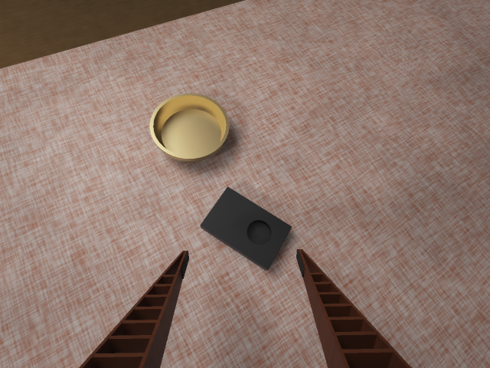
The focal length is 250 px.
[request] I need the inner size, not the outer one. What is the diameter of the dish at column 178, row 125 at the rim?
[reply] 72 mm
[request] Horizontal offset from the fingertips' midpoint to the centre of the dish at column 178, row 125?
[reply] 140 mm
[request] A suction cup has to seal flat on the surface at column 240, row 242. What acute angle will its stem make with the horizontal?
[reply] 90 degrees
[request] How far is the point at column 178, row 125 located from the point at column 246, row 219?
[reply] 127 mm
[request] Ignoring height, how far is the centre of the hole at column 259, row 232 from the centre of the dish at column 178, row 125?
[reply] 127 mm
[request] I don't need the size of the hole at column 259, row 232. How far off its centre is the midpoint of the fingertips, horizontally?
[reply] 30 mm
